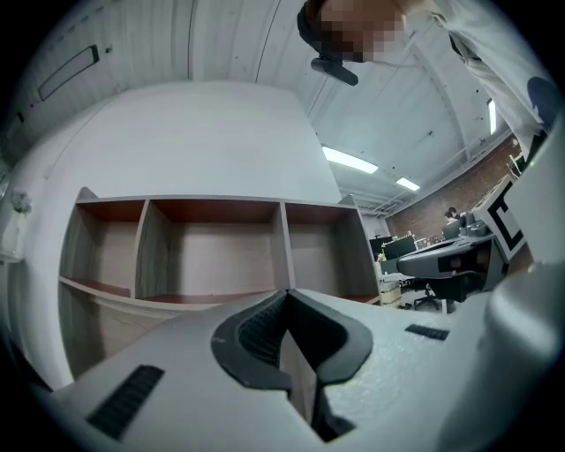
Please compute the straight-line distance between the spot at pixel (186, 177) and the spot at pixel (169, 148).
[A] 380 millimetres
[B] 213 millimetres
[B]
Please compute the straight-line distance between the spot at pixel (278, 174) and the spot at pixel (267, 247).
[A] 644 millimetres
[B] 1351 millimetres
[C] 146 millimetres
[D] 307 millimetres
[D]
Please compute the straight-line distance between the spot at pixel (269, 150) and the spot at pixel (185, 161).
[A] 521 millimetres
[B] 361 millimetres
[B]
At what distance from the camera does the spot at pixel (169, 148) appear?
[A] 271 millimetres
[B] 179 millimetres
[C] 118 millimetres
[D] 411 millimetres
[D]
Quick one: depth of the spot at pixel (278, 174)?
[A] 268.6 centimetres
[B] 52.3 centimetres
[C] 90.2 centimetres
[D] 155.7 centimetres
[B]
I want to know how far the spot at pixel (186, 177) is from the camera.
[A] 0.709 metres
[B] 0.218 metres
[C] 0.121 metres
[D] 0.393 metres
[D]
